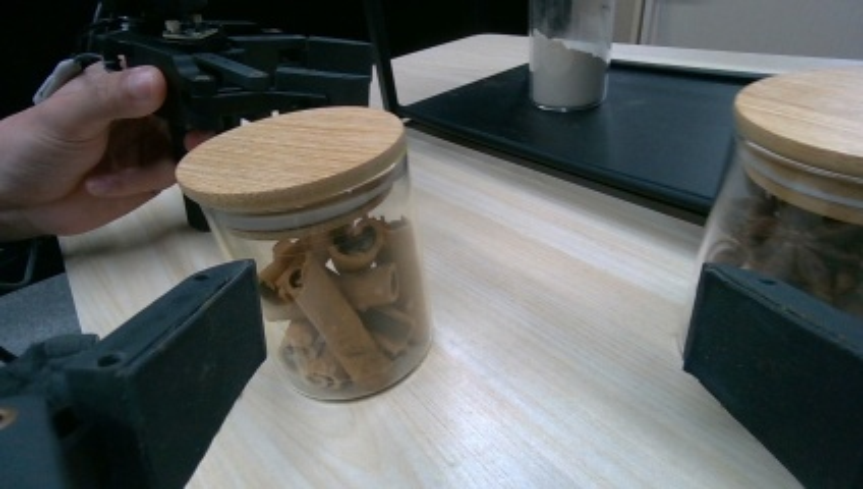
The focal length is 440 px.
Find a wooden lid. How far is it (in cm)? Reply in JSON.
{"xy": [277, 166], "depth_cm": 12.3}
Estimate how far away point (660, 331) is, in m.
0.169
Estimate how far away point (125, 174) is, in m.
0.229
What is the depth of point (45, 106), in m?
0.202
